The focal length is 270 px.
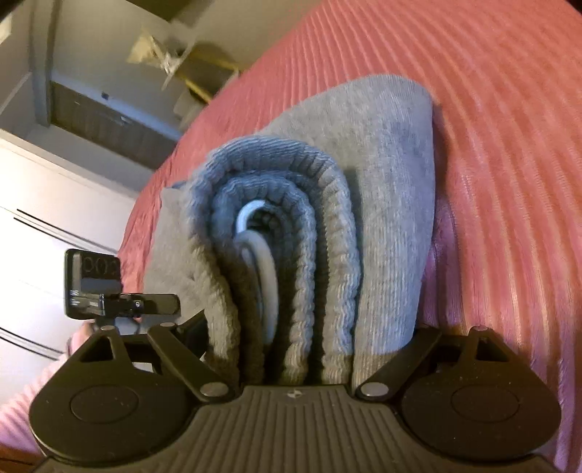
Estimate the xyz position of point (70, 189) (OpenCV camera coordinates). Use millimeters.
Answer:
(-1616, -444, 1442)

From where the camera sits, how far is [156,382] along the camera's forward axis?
2.18 inches

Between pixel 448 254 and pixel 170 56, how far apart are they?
6.710 feet

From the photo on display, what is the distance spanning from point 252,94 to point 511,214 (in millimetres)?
364

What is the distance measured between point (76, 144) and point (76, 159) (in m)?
0.234

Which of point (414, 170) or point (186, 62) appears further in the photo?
point (186, 62)

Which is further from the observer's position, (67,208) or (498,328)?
(67,208)

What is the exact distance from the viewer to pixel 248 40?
57.34 inches

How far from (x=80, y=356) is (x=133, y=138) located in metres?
3.365

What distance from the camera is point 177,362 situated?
67mm

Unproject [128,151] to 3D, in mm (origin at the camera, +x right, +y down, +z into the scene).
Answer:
(-2085, -1256, 2819)

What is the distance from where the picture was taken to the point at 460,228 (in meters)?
0.117

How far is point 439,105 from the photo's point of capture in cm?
14.1

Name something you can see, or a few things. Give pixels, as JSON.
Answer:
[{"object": "white wall", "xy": [43, 204]}, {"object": "pale drawstring", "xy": [261, 269]}, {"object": "ribbed waistband", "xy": [291, 255]}]

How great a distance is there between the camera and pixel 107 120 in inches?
89.23

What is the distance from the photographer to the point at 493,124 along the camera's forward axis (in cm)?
11.1

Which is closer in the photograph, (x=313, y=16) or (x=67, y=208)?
(x=313, y=16)

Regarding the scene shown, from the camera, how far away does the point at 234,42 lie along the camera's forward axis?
1474mm
